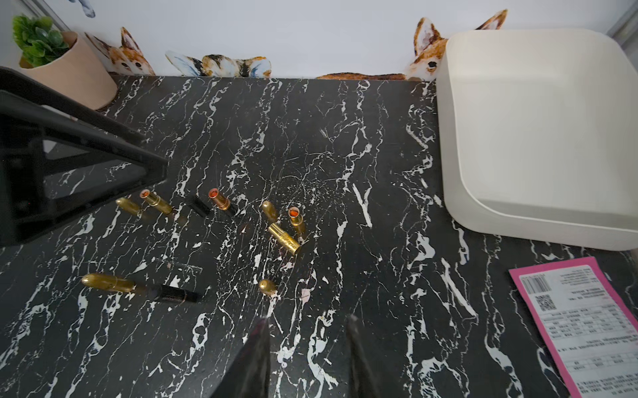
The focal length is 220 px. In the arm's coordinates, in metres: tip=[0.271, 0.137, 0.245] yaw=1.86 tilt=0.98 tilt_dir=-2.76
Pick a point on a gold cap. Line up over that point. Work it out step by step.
Gold cap: pixel (286, 241)
Going straight down, the gripper lands at: (333, 332)
Gap right in the image ≈ -0.068 m
Gap up in the image ≈ 0.117 m
Image right, in the arm's axes = (cos(yaw), sin(yaw)) = (cos(1.86), sin(1.86)) = (-0.285, 0.958)
Image up, in the arm's axes = (-sin(yaw), cos(yaw)) = (-0.958, -0.285)
Move = gap right × image right + gap up × image up = -0.068 × (-0.285, 0.958) + 0.117 × (-0.958, -0.285) = (-0.093, -0.098) m
Target = tip + move = (0.271, 0.137) + (-0.093, -0.098) = (0.178, 0.039) m
Length of the move = √((-0.093)² + (-0.098)²) = 0.135 m
Lined up already (within 0.02 m)? 0.135 ≥ 0.02, so no
